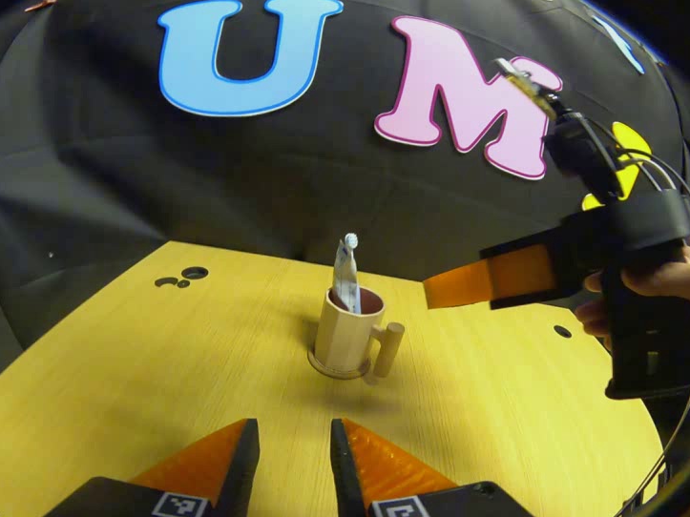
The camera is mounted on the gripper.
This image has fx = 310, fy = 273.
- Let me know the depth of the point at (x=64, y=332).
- about 28.7 cm
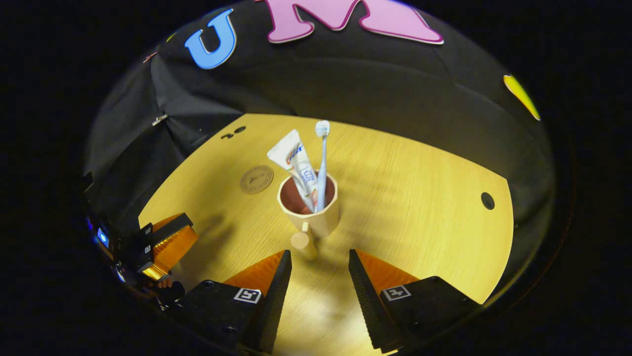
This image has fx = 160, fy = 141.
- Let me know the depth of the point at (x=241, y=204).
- about 31.2 cm
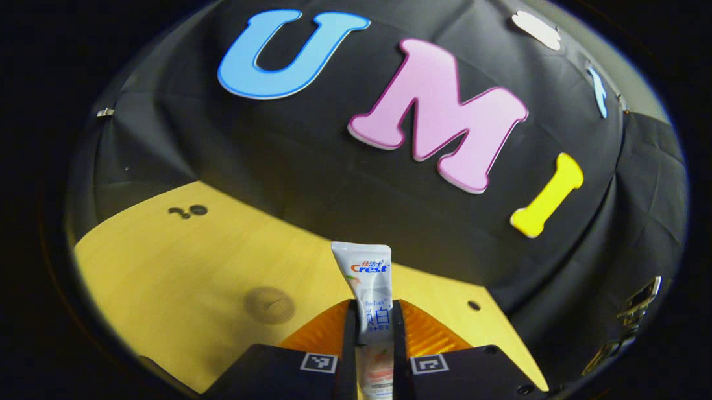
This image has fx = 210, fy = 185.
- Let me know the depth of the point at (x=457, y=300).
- about 52.3 cm
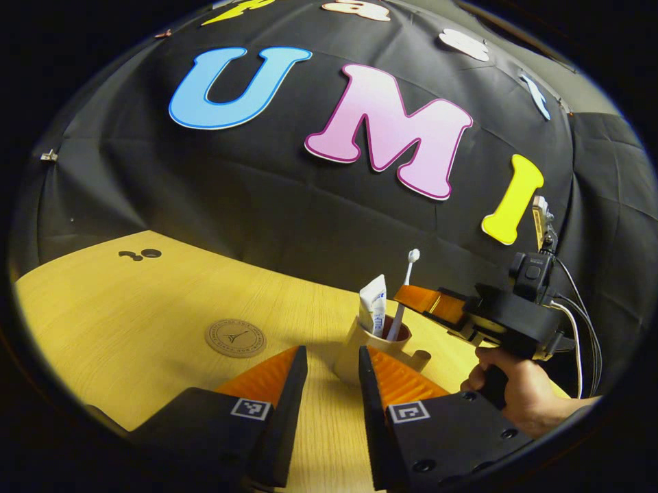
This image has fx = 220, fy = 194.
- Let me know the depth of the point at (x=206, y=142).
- about 38.5 cm
